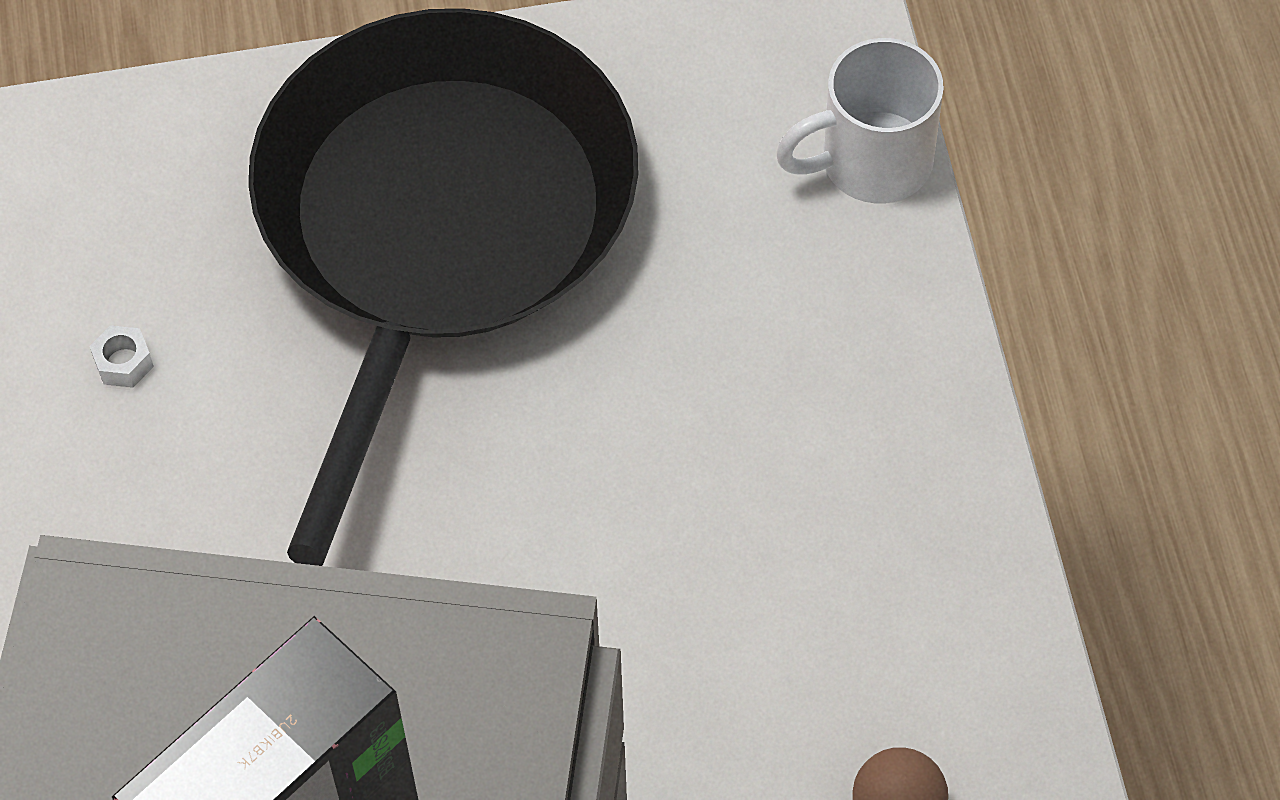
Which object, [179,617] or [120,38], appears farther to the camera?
[120,38]

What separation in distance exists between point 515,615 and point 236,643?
0.111 metres

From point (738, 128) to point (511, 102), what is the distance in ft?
0.479

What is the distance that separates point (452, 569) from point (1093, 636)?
1113 millimetres

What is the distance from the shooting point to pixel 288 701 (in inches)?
38.17

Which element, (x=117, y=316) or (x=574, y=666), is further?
(x=117, y=316)

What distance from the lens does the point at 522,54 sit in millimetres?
1894

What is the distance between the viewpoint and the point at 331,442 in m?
1.725

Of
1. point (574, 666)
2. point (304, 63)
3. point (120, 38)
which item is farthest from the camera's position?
point (120, 38)

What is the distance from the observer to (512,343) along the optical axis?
71.73 inches

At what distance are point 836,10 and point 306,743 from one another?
42.20 inches

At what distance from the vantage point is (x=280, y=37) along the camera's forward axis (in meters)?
3.063

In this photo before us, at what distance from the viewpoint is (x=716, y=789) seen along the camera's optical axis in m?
1.678

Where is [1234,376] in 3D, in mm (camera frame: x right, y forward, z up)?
(569, 2854, 22)

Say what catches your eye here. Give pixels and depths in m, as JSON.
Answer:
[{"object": "mug", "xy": [880, 100], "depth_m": 1.887}, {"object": "pan", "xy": [435, 195], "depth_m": 1.871}]

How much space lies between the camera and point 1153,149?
9.787 ft

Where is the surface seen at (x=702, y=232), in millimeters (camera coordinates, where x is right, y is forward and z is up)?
(39, 1860, 104)

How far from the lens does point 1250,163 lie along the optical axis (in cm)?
297.4
